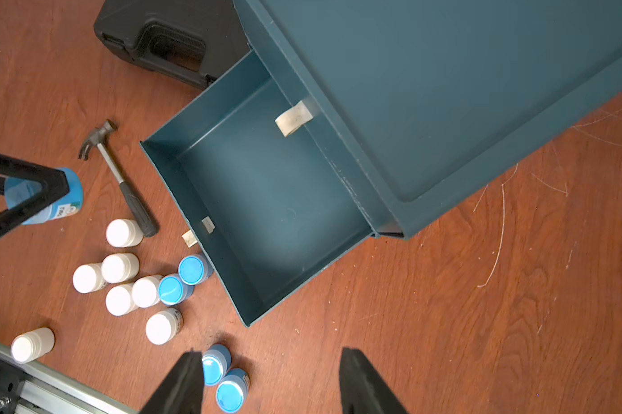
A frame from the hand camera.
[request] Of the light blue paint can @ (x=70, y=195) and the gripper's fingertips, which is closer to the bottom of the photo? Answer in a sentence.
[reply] The gripper's fingertips are closer to the bottom edge than the light blue paint can @ (x=70, y=195).
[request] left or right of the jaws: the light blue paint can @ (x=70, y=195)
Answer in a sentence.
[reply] In the photo, the light blue paint can @ (x=70, y=195) is found to the left of the gripper.
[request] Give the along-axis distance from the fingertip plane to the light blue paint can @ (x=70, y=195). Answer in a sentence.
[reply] The fingertips would come level with the light blue paint can @ (x=70, y=195) after a forward move of 13.1 cm.
